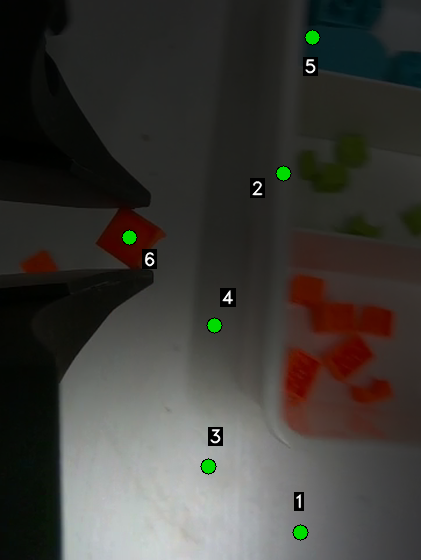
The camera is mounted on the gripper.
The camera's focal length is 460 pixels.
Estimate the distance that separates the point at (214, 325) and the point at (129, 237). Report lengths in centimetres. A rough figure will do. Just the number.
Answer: 13
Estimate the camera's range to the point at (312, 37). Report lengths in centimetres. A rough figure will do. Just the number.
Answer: 27
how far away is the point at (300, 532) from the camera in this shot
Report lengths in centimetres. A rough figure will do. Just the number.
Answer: 25
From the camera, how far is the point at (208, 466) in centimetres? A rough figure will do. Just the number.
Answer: 25
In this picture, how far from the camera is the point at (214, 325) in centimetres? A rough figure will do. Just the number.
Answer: 26
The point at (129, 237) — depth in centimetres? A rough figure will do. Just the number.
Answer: 14
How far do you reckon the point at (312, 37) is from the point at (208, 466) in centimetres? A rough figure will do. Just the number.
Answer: 25
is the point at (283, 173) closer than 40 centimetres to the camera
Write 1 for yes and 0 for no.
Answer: 1
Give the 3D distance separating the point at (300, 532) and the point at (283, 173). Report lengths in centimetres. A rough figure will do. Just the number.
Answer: 19
